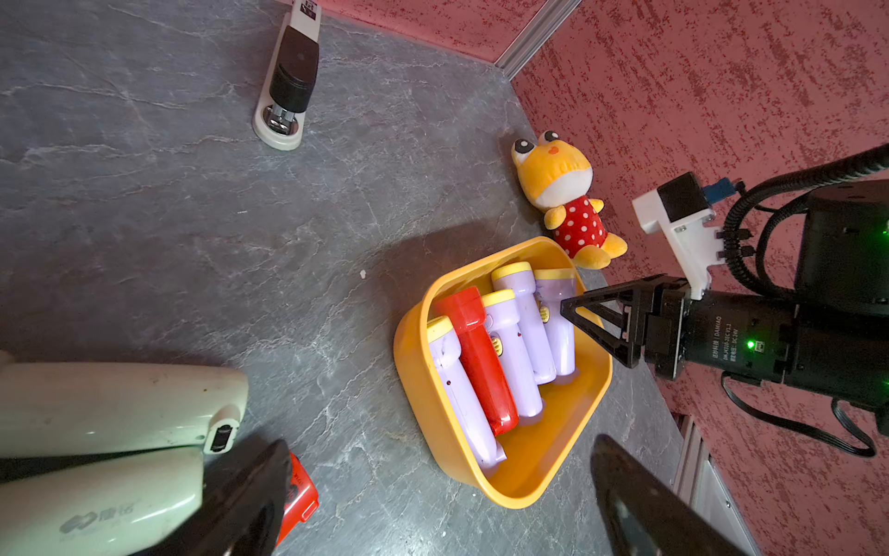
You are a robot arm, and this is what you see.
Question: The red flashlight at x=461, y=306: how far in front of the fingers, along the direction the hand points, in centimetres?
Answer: 17.0

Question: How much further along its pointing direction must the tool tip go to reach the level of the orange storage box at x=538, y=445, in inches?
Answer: 4.7

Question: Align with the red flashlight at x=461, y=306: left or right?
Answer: right

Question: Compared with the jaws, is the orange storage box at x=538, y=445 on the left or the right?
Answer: right

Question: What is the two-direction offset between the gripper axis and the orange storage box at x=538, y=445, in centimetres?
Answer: 8.5 to the right, then 15.9 down

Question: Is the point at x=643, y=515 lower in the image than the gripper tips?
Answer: yes

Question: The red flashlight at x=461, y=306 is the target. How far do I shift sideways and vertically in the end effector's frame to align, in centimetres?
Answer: 1.8 to the right, then 5.7 down

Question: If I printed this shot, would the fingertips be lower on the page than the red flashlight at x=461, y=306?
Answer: yes

